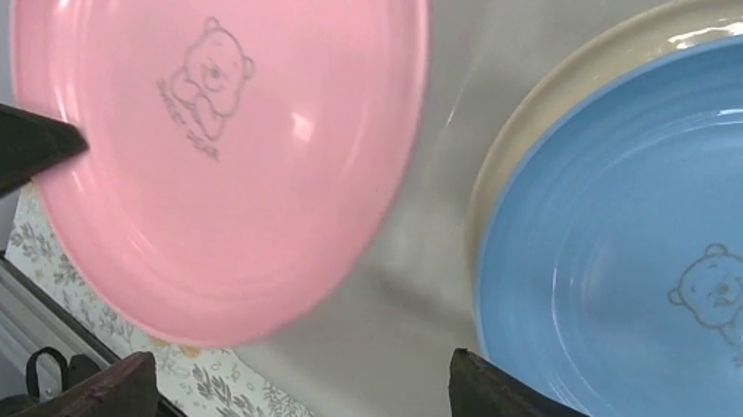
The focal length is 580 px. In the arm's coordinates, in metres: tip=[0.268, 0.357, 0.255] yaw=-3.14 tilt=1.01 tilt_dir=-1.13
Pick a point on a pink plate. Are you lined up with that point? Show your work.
Pink plate: pixel (220, 125)
Spot straight below the gripper: (479, 332)
Gap right in the image ≈ -0.062 m
Gap up in the image ≈ 0.081 m
Image right, in the arm's axes = (cos(yaw), sin(yaw)) = (cos(-3.14), sin(-3.14)) = (-1.000, -0.002)
Image up, in the arm's axes = (-sin(yaw), cos(yaw)) = (0.002, -1.000)
Move = gap right × image right + gap up × image up = -0.062 × (-1.000, -0.002) + 0.081 × (0.002, -1.000) = (0.062, -0.081) m
Target = tip + move = (0.268, 0.357) + (0.062, -0.081) = (0.330, 0.276) m
Distance to move = √(0.062² + (-0.081)²) = 0.102 m
Lined up (within 0.02 m)? 0.102 ≥ 0.02, so no
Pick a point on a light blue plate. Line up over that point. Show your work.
Light blue plate: pixel (658, 271)
Spot straight below the gripper: (479, 332)
Gap right in the image ≈ 0.072 m
Gap up in the image ≈ 0.028 m
Image right, in the arm's axes = (cos(yaw), sin(yaw)) = (cos(-3.14), sin(-3.14)) = (-1.000, -0.002)
Image up, in the arm's axes = (-sin(yaw), cos(yaw)) = (0.002, -1.000)
Move = gap right × image right + gap up × image up = 0.072 × (-1.000, -0.002) + 0.028 × (0.002, -1.000) = (-0.072, -0.028) m
Target = tip + move = (0.268, 0.357) + (-0.072, -0.028) = (0.196, 0.329) m
Distance to move = √((-0.072)² + (-0.028)²) = 0.077 m
Already lined up (within 0.02 m)? 0.077 ≥ 0.02, so no
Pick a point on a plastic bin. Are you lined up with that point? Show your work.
Plastic bin: pixel (468, 227)
Spot straight below the gripper: (479, 332)
Gap right in the image ≈ -0.010 m
Gap up in the image ≈ 0.051 m
Image right, in the arm's axes = (cos(yaw), sin(yaw)) = (cos(-3.14), sin(-3.14)) = (-1.000, -0.002)
Image up, in the arm's axes = (-sin(yaw), cos(yaw)) = (0.002, -1.000)
Move = gap right × image right + gap up × image up = -0.010 × (-1.000, -0.002) + 0.051 × (0.002, -1.000) = (0.010, -0.051) m
Target = tip + move = (0.268, 0.357) + (0.010, -0.051) = (0.278, 0.306) m
Distance to move = √(0.010² + (-0.051)²) = 0.052 m
Lined up (within 0.02 m)? 0.052 ≥ 0.02, so no
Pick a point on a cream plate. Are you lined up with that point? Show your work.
Cream plate: pixel (600, 59)
Spot straight below the gripper: (479, 332)
Gap right in the image ≈ 0.051 m
Gap up in the image ≈ 0.119 m
Image right, in the arm's axes = (cos(yaw), sin(yaw)) = (cos(-3.14), sin(-3.14)) = (-1.000, -0.002)
Image up, in the arm's axes = (-sin(yaw), cos(yaw)) = (0.002, -1.000)
Move = gap right × image right + gap up × image up = 0.051 × (-1.000, -0.002) + 0.119 × (0.002, -1.000) = (-0.051, -0.119) m
Target = tip + move = (0.268, 0.357) + (-0.051, -0.119) = (0.217, 0.238) m
Distance to move = √((-0.051)² + (-0.119)²) = 0.129 m
Lined up (within 0.02 m)? 0.129 ≥ 0.02, so no
